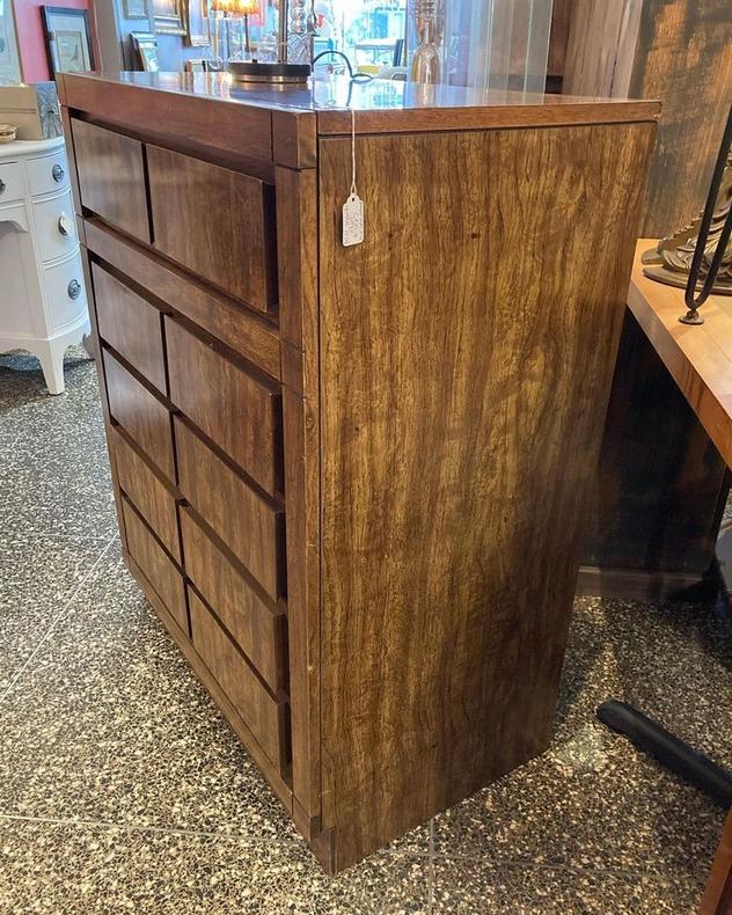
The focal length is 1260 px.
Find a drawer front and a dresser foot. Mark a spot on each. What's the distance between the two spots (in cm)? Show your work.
Drawer front: pixel (232, 510), depth ≈ 202.5 cm
Dresser foot: pixel (53, 365), depth ≈ 392.6 cm
Gap across the image ≈ 84.7 cm
Depth gap = 392.6 - 202.5 = 190.1 cm
Straight-line distance = sqrt(gap across the image^2 + depth gap^2) = sqrt(84.7^2 + 190.1^2) = 208.1 cm
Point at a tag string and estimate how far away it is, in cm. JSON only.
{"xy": [353, 154], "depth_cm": 159.5}
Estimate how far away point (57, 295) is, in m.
3.904
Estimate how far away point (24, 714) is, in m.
2.451
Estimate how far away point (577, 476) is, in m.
2.047
